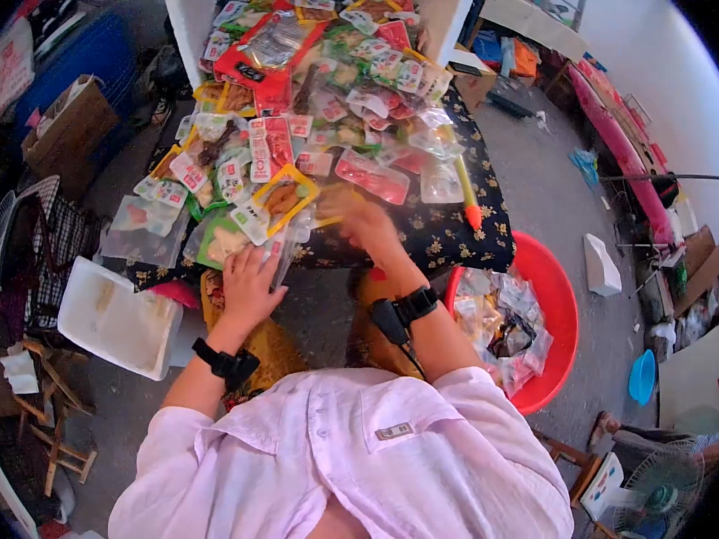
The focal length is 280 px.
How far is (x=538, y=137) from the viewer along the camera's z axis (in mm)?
1478

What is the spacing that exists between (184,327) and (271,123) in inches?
22.16

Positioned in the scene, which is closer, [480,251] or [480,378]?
[480,378]

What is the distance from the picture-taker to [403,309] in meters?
0.375

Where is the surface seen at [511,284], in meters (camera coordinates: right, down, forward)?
(0.582, 0.058, 0.934)

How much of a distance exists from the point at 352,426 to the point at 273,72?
0.590m

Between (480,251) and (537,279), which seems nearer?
(480,251)

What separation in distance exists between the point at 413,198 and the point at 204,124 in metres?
0.439

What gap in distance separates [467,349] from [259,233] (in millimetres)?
363

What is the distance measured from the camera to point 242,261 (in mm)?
397

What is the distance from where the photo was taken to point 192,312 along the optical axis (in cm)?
66.1

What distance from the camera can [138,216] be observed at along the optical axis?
0.387 m

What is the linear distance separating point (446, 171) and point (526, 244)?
71.9 cm

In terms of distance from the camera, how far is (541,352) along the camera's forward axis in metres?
0.879

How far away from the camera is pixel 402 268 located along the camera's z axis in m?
0.376

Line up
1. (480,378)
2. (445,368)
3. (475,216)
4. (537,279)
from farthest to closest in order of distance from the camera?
1. (537,279)
2. (475,216)
3. (445,368)
4. (480,378)

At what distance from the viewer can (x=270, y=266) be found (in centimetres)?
41.3

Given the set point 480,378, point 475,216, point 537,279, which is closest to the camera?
point 480,378

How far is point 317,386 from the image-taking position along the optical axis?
36.6 centimetres

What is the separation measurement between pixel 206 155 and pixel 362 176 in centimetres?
29.6

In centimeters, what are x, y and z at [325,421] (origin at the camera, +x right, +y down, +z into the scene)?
(-3.4, 16.1, 26.0)

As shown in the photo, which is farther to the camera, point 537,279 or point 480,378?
point 537,279

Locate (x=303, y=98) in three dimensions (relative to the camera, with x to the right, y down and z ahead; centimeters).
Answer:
(-9.9, -31.4, 42.6)
